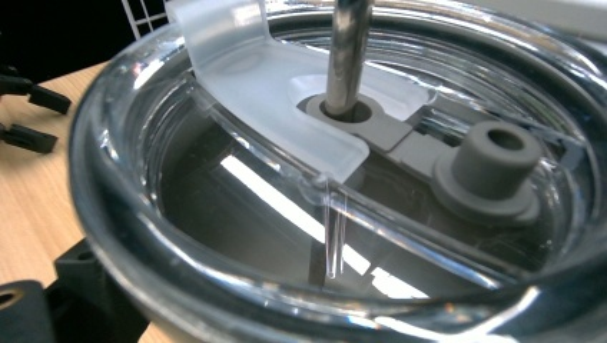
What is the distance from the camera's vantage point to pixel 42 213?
0.296 m

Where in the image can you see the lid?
(236, 177)

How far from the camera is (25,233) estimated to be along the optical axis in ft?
0.925

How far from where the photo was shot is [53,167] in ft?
1.105

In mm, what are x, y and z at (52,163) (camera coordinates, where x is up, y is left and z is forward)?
(8, 278, 342)

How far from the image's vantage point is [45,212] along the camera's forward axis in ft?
0.973

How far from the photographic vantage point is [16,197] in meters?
0.310

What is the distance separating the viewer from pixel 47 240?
27.6 centimetres

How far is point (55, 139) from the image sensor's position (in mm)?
348

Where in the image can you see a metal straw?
[348, 49]

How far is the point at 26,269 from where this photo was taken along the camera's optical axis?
258 millimetres
